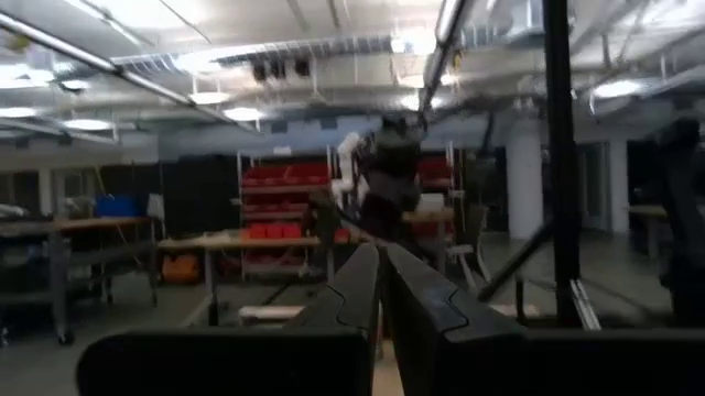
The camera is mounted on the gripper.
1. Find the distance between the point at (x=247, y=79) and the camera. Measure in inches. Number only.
178.0
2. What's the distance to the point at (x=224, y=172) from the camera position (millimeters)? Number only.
4076
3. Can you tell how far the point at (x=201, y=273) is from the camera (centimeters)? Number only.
434.5
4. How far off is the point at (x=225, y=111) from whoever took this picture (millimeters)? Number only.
4860
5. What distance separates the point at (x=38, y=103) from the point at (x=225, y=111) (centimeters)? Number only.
225.0
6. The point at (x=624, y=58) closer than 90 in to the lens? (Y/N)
N.
